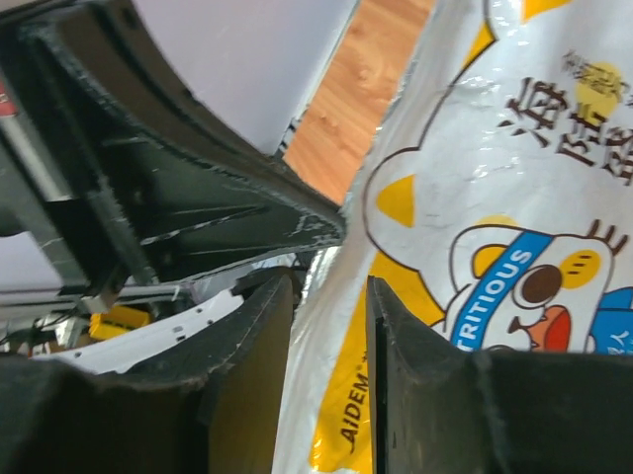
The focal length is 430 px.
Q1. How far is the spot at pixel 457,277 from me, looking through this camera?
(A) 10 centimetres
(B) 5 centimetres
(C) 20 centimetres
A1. C

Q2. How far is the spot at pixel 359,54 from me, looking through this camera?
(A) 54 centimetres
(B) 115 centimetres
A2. A

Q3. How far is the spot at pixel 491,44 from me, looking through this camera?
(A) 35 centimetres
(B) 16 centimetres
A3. B

